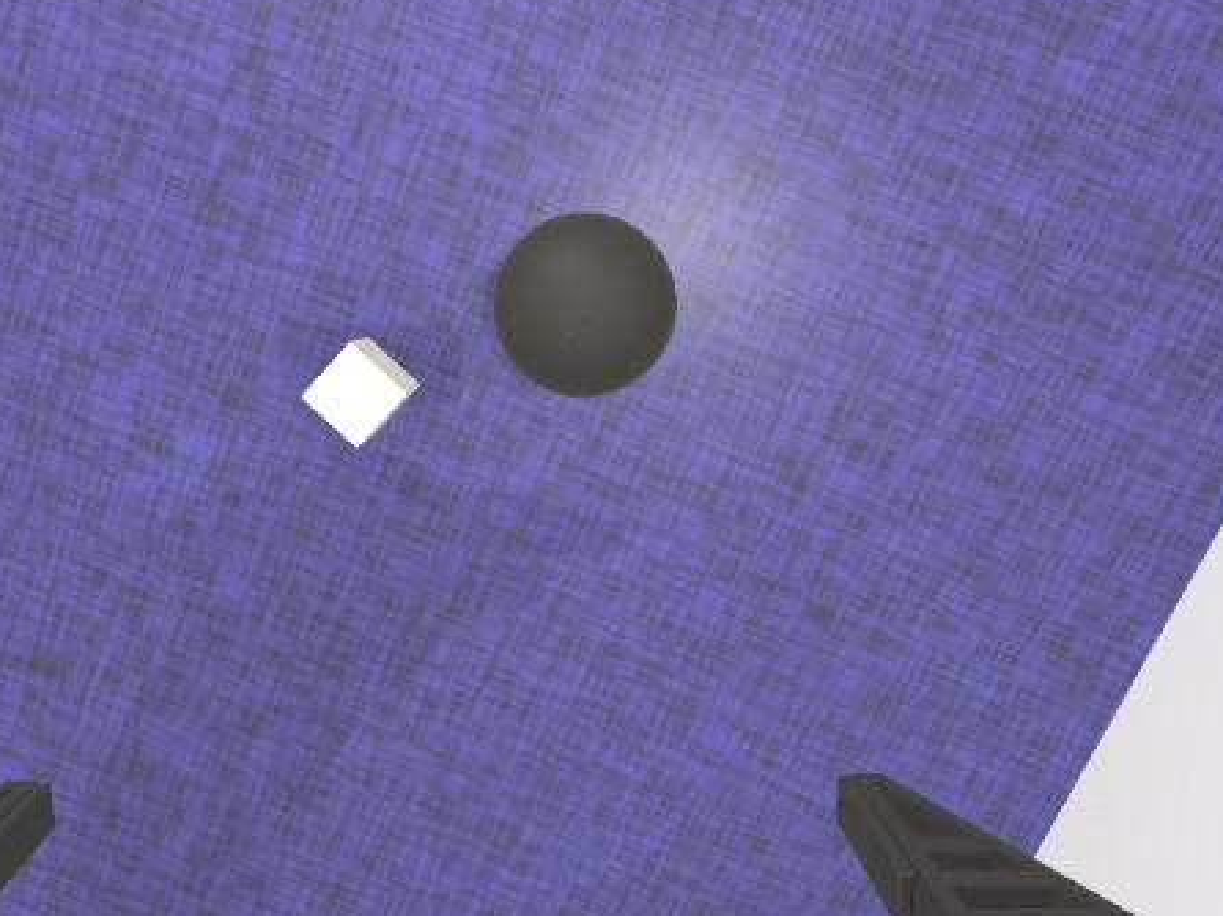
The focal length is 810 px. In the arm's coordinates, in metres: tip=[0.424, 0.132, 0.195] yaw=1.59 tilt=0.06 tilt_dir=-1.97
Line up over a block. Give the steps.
Block: pixel (360, 390)
Spot straight below the gripper: (530, 430)
Error right in the picture: about -0.064 m
Error up in the picture: about 0.020 m
Picture right, in the arm's axes = (cos(yaw), sin(yaw)) = (cos(1.59), sin(1.59)) = (-0.019, 1.000)
Picture up, in the arm's axes = (-sin(yaw), cos(yaw)) = (-1.000, -0.019)
Move = error right * picture right + error up * picture up = -0.064 * (-0.019, 1.000) + 0.020 * (-1.000, -0.019) = (-0.019, -0.064) m
Target = tip + move = (0.424, 0.132) + (-0.019, -0.064) = (0.405, 0.068) m
Length of the move = sqrt((-0.019)^2 + (-0.064)^2) = 0.067 m
Lined up to begin with (within 0.02 m)? 0.067 >= 0.02, so no
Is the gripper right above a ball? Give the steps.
Ball: pixel (585, 305)
Spot straight below the gripper: (530, 430)
Error right in the picture: about 0.021 m
Error up in the picture: about 0.053 m
Picture right, in the arm's axes = (cos(yaw), sin(yaw)) = (cos(1.59), sin(1.59)) = (-0.019, 1.000)
Picture up, in the arm's axes = (-sin(yaw), cos(yaw)) = (-1.000, -0.019)
Move = error right * picture right + error up * picture up = 0.021 * (-0.019, 1.000) + 0.053 * (-1.000, -0.019) = (-0.053, 0.020) m
Target = tip + move = (0.424, 0.132) + (-0.053, 0.020) = (0.371, 0.152) m
Length of the move = sqrt((-0.053)^2 + 0.020^2) = 0.057 m
Lined up (within 0.02 m)? 0.057 >= 0.02, so no
